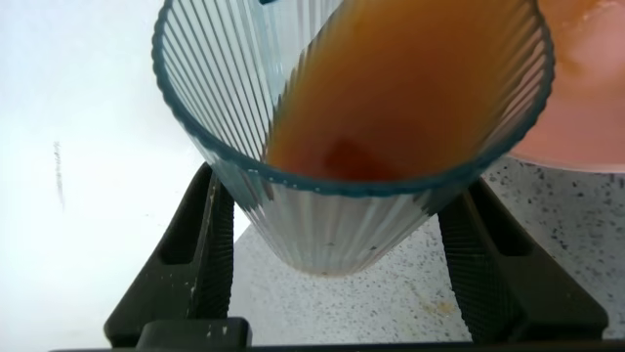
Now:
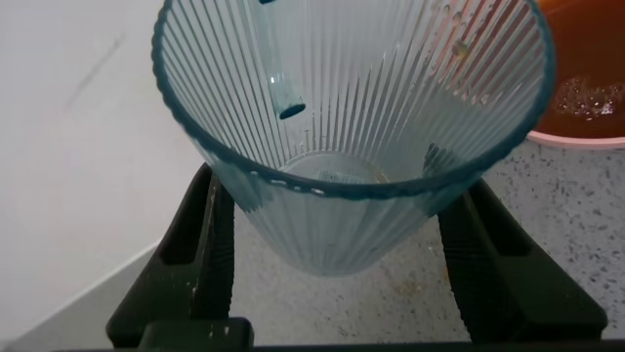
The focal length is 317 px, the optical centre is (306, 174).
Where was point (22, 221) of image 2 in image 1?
[100, 274]
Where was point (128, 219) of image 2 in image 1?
hidden
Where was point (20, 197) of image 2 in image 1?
[85, 263]
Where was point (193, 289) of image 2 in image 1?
on the gripper
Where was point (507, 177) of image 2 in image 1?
[533, 169]
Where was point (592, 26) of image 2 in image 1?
out of view
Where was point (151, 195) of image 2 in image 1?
hidden
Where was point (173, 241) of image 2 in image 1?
on the gripper
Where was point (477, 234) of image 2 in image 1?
on the gripper
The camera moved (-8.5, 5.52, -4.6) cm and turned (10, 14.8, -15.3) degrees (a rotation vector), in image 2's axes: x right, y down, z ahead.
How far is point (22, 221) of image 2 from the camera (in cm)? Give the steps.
Match in image 1: (100, 274)
Lens distortion: small
With the camera's turn undone = (100, 274) rotated by (-10, -14.8, 15.3) degrees = (-103, 282)
Disparity in x = -103 - 22 = -125 px
Pixels from centre = -103 - 306 = -409 px
Depth = (focal length * move right - pixels from centre * move ahead) / disparity = (317 * (-8.5) - (-409) * (-4.6)) / (-125) = (-2694.5 - 1881.4) / (-125) = -4575.9 / (-125) = 36.6 cm
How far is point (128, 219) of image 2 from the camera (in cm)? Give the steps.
Match in image 1: hidden, so can't triangulate
Depth: about 44.0 cm
